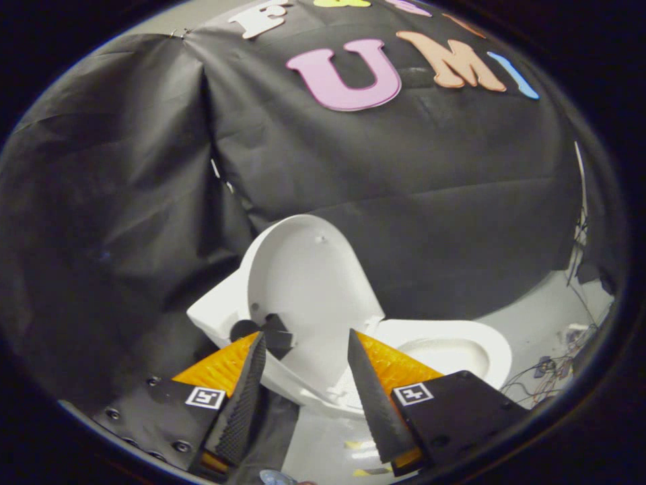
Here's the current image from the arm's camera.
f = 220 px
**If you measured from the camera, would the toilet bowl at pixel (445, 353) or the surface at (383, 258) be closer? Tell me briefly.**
The toilet bowl at pixel (445, 353) is the nearer one.

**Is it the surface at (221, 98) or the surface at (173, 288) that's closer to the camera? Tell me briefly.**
I'd say the surface at (173, 288).

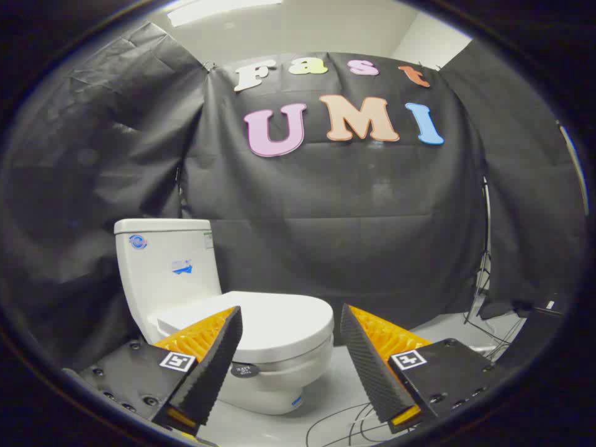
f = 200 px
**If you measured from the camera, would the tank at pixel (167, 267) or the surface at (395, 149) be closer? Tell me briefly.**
The tank at pixel (167, 267) is the nearer one.

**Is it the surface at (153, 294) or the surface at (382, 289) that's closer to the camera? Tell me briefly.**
I'd say the surface at (153, 294).

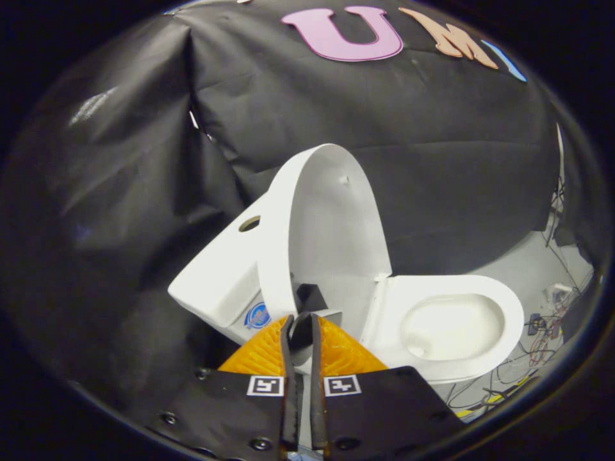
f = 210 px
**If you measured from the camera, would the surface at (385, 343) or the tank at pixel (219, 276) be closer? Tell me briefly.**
The tank at pixel (219, 276) is the nearer one.

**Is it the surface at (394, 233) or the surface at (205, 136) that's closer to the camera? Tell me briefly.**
I'd say the surface at (205, 136).

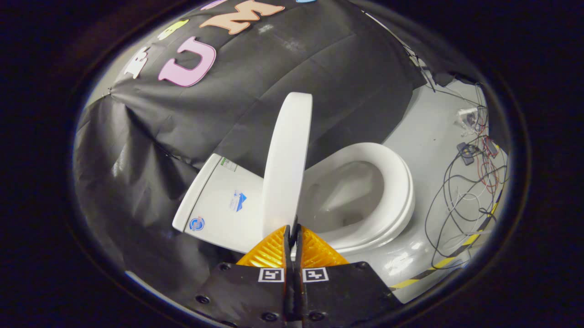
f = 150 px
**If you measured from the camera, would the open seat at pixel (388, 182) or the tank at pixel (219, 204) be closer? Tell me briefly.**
The open seat is the nearer one.

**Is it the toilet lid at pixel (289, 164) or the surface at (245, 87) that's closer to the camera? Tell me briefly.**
I'd say the toilet lid at pixel (289, 164).

